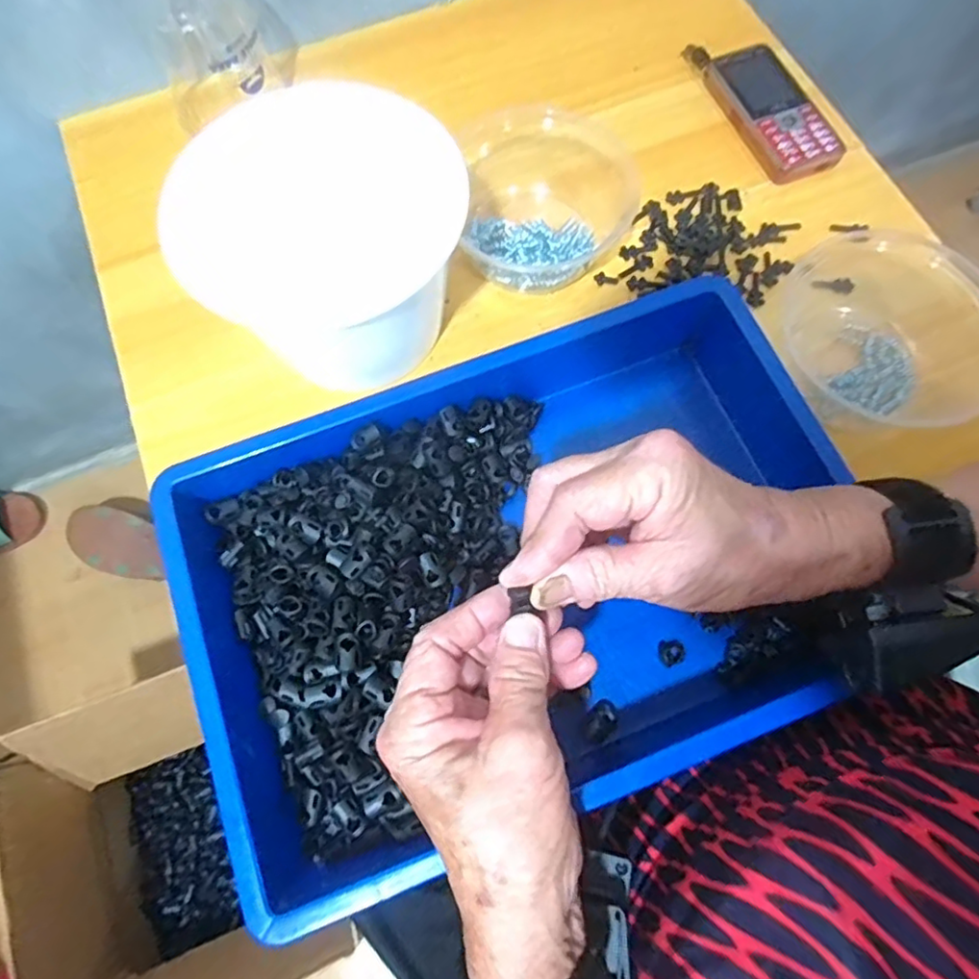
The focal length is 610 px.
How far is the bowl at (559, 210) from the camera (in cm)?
45.4
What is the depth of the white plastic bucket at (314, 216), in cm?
39.8
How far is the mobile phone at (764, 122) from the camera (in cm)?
49.3
